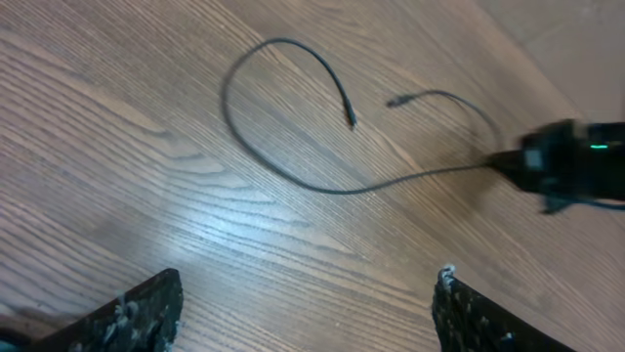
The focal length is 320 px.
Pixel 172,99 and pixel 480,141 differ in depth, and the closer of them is pixel 172,99.
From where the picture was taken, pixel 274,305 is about 334 mm away.
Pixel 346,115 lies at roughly 415 mm from the camera.
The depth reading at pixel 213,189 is 328 mm.
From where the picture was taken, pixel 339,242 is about 379 mm away.
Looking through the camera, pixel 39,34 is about 286 mm away.
